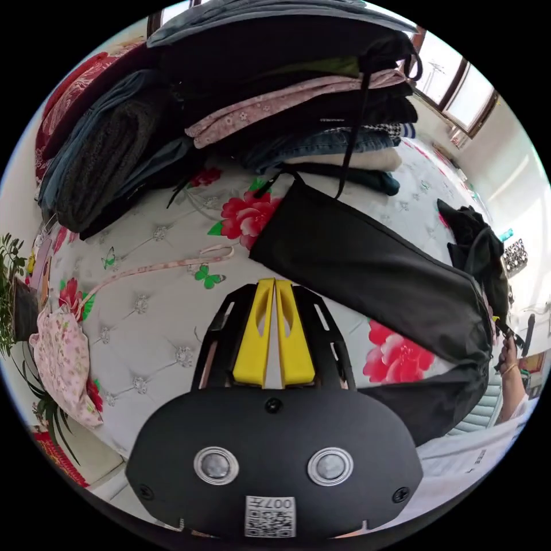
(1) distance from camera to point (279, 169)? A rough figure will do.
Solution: Approx. 39 centimetres
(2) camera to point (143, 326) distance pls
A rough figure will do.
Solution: Approx. 25 centimetres
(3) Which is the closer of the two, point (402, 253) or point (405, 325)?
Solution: Point (405, 325)
